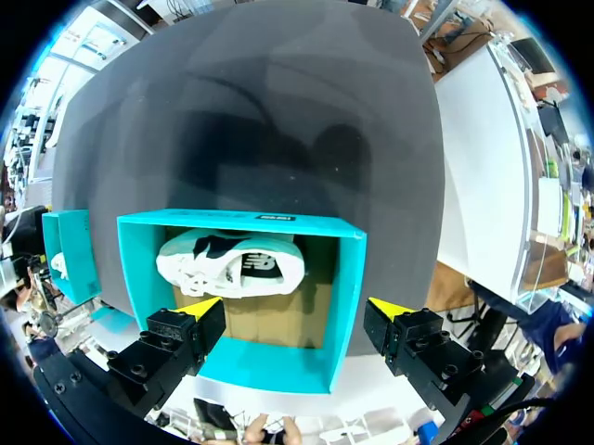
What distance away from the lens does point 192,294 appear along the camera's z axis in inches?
10.97

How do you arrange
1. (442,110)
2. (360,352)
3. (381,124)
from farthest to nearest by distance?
(442,110) → (360,352) → (381,124)

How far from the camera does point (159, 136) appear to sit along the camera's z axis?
33.5 cm

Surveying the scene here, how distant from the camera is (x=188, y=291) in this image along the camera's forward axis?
0.28m

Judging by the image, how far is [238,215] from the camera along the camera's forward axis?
11.32 inches

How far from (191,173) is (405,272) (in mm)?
485

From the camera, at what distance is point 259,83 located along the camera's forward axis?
0.32m

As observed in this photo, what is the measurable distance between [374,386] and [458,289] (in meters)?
1.10

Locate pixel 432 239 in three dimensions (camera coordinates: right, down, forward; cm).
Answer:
(29.3, 2.8, 34.9)

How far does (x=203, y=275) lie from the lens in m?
0.27

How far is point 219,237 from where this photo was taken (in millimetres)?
295

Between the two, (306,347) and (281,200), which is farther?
(306,347)

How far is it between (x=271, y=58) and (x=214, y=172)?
0.28 meters

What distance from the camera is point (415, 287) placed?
366mm

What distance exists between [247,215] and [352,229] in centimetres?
15.8

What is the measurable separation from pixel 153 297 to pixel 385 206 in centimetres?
49.6

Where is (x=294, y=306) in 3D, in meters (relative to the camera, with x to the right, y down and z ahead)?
(-0.002, 0.159, 0.371)

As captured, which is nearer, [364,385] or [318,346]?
[318,346]

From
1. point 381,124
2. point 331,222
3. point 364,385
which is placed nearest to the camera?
point 331,222

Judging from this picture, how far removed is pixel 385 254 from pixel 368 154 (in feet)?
0.64

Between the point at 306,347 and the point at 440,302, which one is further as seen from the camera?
the point at 440,302

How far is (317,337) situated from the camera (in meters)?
0.38

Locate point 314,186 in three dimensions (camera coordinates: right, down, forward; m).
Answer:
(0.033, -0.071, 0.343)
